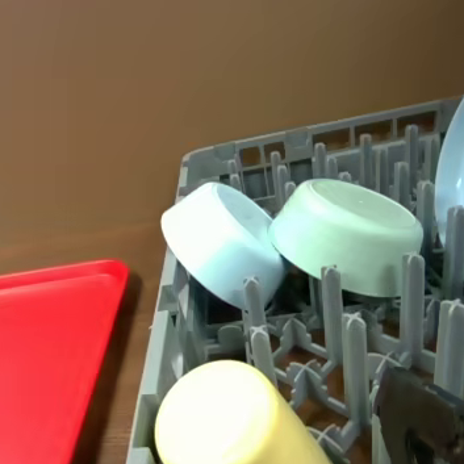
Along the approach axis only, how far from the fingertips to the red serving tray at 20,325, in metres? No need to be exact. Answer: 0.31
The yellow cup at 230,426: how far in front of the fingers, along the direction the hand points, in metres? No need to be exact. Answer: 0.05
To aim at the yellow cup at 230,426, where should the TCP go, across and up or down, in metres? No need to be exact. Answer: right: 0.02; down: 0.07
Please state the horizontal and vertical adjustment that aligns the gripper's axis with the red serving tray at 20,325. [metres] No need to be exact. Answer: left: 0.17; down: 0.22
